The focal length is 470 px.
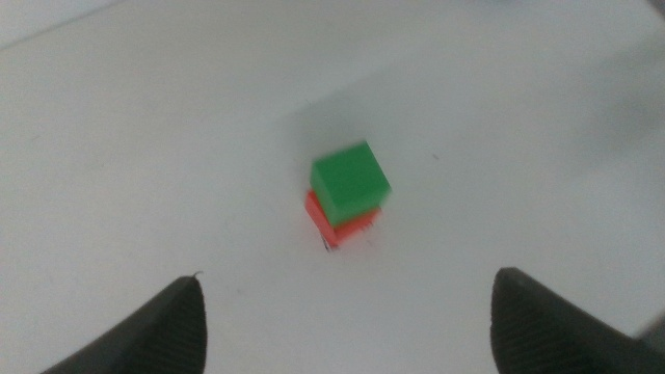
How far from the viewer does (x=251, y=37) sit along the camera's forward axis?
1.811 ft

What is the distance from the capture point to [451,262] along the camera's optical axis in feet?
1.546

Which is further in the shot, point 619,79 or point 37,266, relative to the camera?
point 619,79

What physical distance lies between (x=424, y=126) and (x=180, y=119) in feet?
0.877

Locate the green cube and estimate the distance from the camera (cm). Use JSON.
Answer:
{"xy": [349, 181], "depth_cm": 36.8}

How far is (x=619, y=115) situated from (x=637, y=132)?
27mm

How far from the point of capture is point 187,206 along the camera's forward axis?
1.557 ft

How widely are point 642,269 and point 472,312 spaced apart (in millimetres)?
186

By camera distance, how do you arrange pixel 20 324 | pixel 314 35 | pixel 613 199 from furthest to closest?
pixel 314 35 > pixel 613 199 > pixel 20 324

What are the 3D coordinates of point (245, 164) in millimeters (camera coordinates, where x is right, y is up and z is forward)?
(-97, 26, 495)

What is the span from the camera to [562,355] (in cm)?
8.6

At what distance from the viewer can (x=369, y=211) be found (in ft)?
1.357

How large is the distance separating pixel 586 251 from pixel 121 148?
49.3 centimetres

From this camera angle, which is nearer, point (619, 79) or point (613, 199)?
point (613, 199)

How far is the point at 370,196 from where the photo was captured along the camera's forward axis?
37.6 centimetres

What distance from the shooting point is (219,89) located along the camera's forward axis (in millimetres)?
526

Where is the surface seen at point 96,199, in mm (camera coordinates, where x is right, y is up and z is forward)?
(-241, -11, 471)

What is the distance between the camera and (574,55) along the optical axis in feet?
1.870
